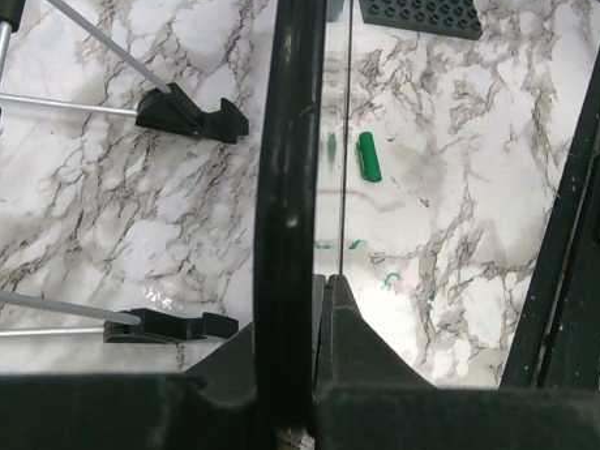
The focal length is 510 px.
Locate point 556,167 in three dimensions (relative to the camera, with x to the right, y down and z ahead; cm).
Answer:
(24.4, -5.5, 46.8)

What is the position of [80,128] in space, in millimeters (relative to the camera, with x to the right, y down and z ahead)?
(-146, -64, 349)

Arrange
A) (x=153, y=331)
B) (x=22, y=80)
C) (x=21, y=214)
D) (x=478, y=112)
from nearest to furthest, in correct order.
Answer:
1. (x=153, y=331)
2. (x=21, y=214)
3. (x=22, y=80)
4. (x=478, y=112)

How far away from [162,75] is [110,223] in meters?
0.124

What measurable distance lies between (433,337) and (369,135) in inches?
6.47

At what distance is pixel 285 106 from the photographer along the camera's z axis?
72 millimetres

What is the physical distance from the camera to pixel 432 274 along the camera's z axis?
1.254 ft

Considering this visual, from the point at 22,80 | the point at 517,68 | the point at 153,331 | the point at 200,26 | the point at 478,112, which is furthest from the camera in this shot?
the point at 517,68

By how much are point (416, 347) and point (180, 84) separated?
0.846 ft

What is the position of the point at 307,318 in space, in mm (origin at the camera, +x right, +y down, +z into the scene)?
(1, 14, 75)

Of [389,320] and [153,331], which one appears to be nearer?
[153,331]

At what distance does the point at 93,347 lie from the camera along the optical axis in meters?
0.299

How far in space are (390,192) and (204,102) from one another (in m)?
0.158

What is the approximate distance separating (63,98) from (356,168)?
0.214 m

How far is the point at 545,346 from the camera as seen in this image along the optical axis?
39.1 cm

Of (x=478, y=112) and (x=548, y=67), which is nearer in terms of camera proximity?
(x=478, y=112)

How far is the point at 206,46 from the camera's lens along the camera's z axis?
15.95 inches

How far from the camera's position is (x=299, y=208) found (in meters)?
0.071

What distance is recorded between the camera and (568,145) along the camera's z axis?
48.5 cm

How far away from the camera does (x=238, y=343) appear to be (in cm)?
9.6

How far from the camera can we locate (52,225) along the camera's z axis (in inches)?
12.60

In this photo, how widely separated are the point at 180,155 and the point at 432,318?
214 mm
